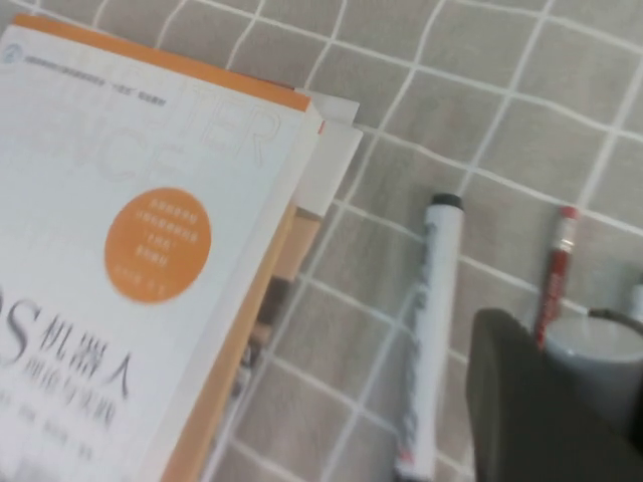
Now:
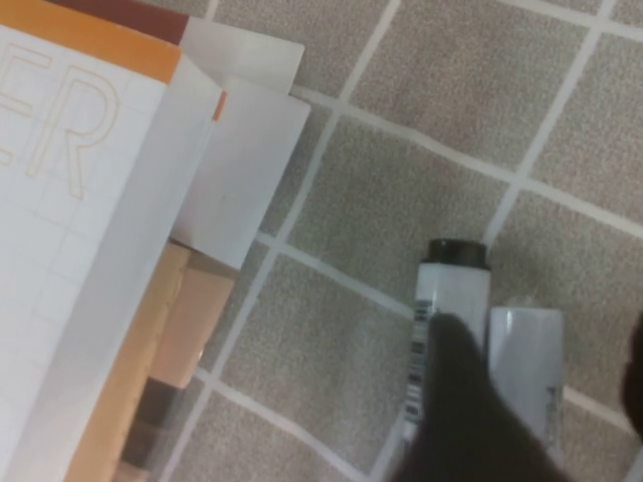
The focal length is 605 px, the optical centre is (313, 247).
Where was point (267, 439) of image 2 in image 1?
[339, 305]
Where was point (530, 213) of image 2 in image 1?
[478, 184]
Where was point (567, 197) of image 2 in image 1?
[495, 176]
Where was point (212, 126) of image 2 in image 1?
[317, 136]
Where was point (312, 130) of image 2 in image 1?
[363, 145]
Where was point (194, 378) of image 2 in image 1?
[296, 277]
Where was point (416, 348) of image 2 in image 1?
[420, 250]
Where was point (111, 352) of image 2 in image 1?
[268, 243]
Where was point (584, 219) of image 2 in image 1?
[504, 186]
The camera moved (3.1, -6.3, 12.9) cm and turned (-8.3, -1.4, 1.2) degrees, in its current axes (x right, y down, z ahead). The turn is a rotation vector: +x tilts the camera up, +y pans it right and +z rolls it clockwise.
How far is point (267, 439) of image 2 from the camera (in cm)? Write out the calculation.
Same point in image 1: (339, 305)
Lens distortion: small
Corrected for the turn = (339, 305) rotated by (8.3, 1.4, -1.2) degrees = (354, 216)
Shift in y = 216 - 439 = -223 px
Pixels from centre = 216 - 247 = -31 px
Depth = (focal length × move down - pixels from centre × move ahead) / shift = (605 × (-6.3) - (-31) × 12.9) / (-223) = (-3811.5 - (-399.9)) / (-223) = -3411.6 / (-223) = 15.3 cm
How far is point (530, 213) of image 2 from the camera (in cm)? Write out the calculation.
Same point in image 1: (478, 184)
Lens distortion: small
Corrected for the turn = (478, 184) rotated by (8.3, 1.4, -1.2) degrees = (496, 89)
Shift in y = 89 - 213 = -124 px
Pixels from centre = 89 - 247 = -158 px
Depth = (focal length × move down - pixels from centre × move ahead) / shift = (605 × (-6.3) - (-158) × 12.9) / (-124) = (-3811.5 - (-2038.2)) / (-124) = -1773.3 / (-124) = 14.3 cm
